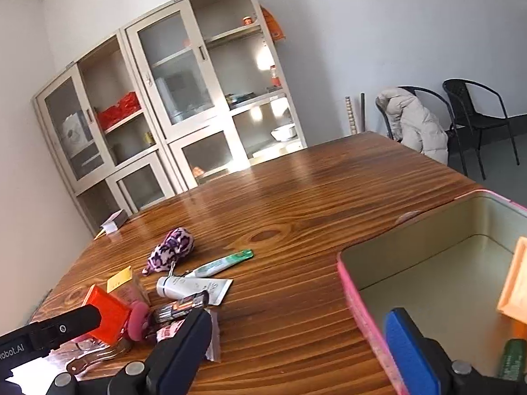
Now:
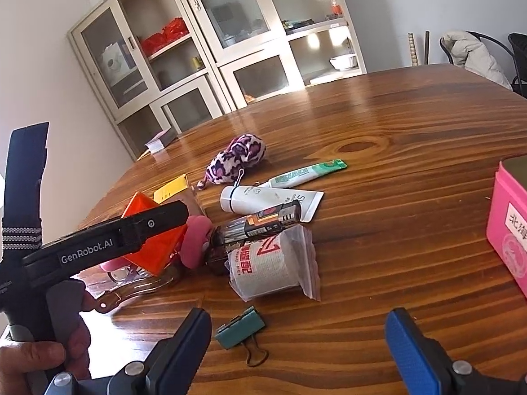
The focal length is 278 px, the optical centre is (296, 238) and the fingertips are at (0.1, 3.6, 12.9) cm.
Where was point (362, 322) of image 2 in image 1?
[247, 376]
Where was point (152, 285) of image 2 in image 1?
[110, 354]
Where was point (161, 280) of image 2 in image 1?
[116, 350]
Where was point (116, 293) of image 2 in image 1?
[83, 359]
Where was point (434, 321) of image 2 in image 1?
[295, 374]
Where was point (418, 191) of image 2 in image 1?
[302, 274]
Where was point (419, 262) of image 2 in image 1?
[290, 332]
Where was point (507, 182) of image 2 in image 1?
[342, 270]
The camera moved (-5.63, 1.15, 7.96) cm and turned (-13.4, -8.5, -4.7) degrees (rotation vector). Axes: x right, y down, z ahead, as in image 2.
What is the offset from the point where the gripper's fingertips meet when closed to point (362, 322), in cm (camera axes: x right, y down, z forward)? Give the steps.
Match in image 1: (247, 376)
Lens distortion: too large to triangulate
Estimated depth ≈ 15.9 cm
Right of the camera ≈ 4.0 cm
Down from the camera ≈ 5.1 cm
Offset = (right, down, depth) - fingertips = (4.0, 5.1, 15.9) - (0.1, 3.6, 12.9) = (3.9, 1.5, 3.0) cm
If I closed now, would that point be between the fingertips? no
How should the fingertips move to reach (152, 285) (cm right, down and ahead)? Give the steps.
Match in image 1: (110, 354)
Lens distortion: too large to triangulate
Estimated depth ≈ 23.6 cm
Right of the camera ≈ -13.8 cm
Down from the camera ≈ 4.5 cm
Offset = (right, down, depth) - fingertips = (-13.8, 4.5, 23.6) - (0.1, 3.6, 12.9) = (-13.9, 0.9, 10.7) cm
If I closed now, would that point be between the fingertips? no
